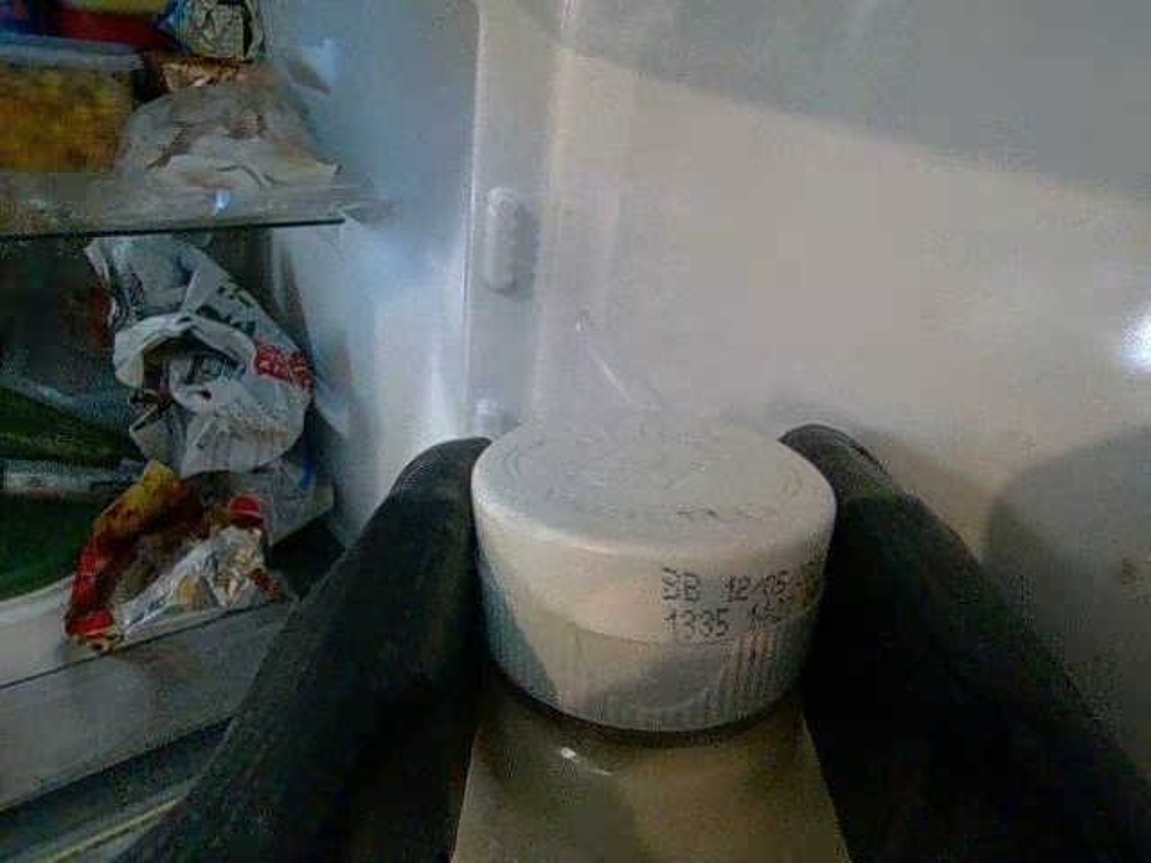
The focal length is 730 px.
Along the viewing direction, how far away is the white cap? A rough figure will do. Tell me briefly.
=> It's about 0.06 meters away.
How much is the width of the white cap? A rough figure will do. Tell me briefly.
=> About 0.03 meters.
